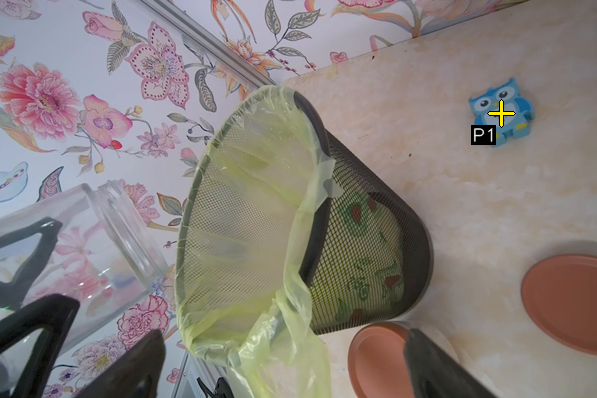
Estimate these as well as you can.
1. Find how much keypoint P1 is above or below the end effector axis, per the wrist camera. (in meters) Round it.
0.05 m up
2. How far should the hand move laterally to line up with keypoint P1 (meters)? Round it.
0.26 m right
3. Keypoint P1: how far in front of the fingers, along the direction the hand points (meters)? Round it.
0.25 m
